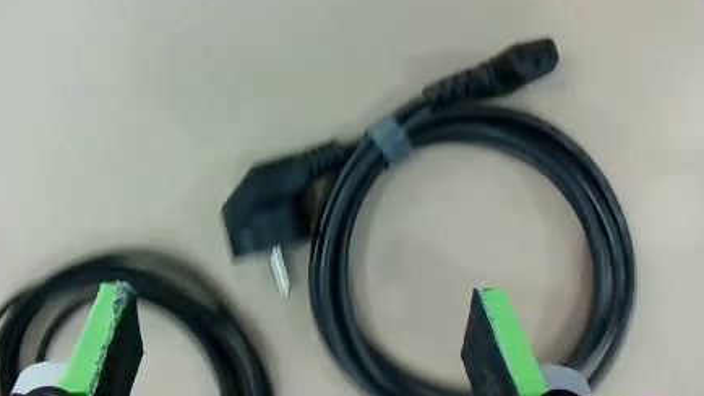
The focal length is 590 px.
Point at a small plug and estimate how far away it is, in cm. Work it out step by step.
Location: (266, 208)
Edge pixels: (237, 188), (309, 218)
Apparent span = √((309 - 237)² + (218 - 188)²) = 78 px
Actual span ≈ 3.3 cm
Distance = focal length · actual span / apparent span = 590 · 3.3 / 78 = 25.0 cm
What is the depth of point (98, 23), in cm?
30.0
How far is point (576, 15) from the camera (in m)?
0.261
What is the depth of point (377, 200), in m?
0.264
